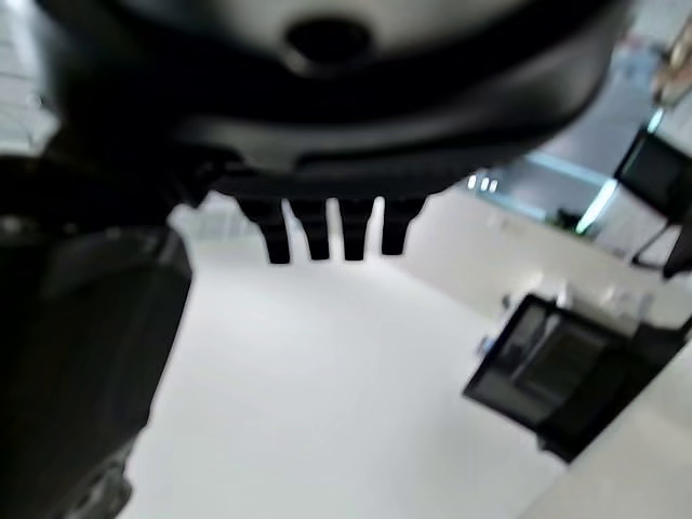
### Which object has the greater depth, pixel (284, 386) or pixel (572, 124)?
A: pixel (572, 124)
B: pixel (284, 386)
B

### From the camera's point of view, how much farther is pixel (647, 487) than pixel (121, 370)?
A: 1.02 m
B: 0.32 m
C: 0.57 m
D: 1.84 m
B

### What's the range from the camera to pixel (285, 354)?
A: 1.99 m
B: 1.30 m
B

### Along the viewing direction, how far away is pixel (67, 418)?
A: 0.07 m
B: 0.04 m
A

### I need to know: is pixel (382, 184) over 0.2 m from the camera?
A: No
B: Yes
A

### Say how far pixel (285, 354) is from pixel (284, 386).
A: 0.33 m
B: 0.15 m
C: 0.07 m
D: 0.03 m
B

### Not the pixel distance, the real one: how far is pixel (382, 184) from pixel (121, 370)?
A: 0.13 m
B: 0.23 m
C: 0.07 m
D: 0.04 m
C

